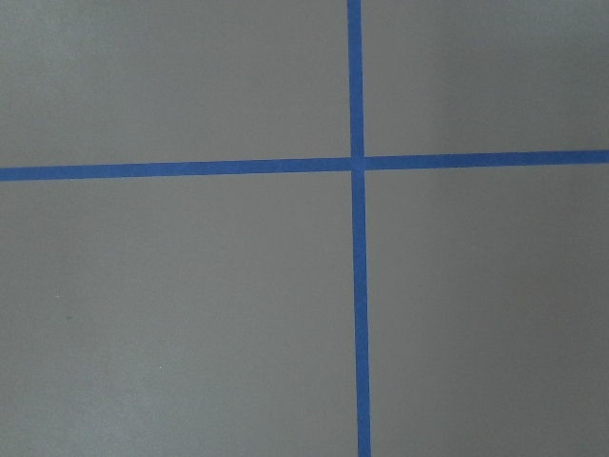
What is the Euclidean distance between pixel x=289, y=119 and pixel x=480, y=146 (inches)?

5.6

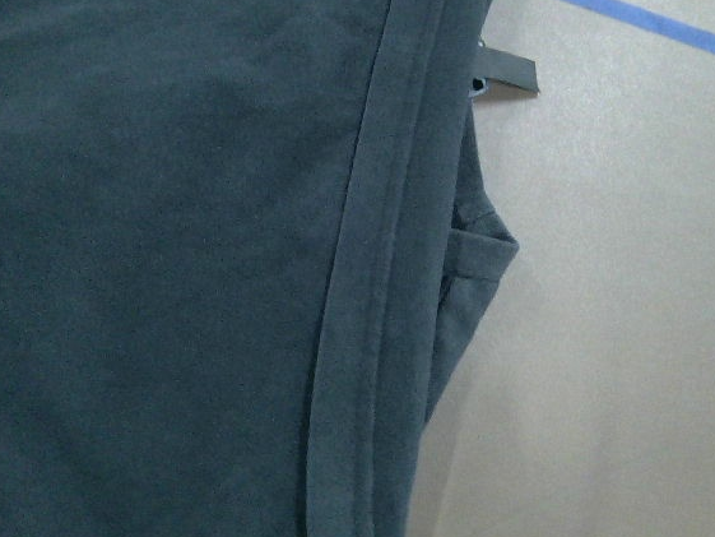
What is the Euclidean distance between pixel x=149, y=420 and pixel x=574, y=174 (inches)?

7.1

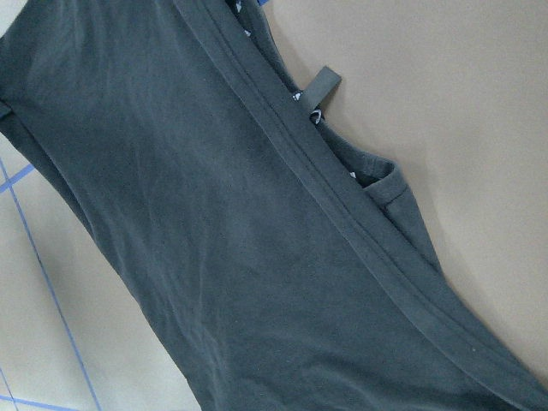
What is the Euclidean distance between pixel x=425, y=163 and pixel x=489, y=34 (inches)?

3.1

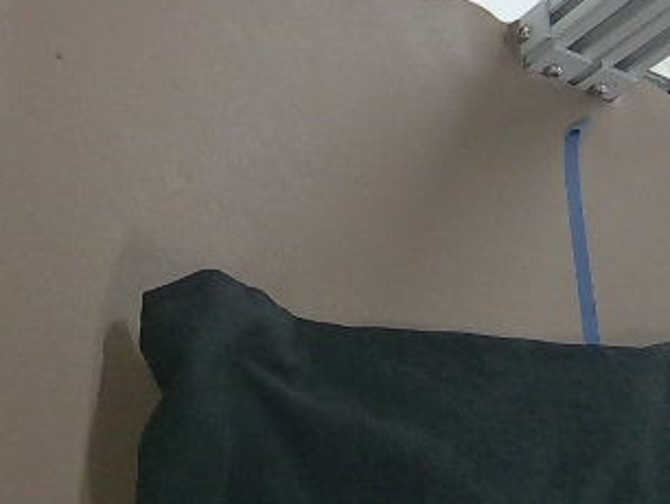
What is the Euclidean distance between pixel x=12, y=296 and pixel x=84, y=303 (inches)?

1.1

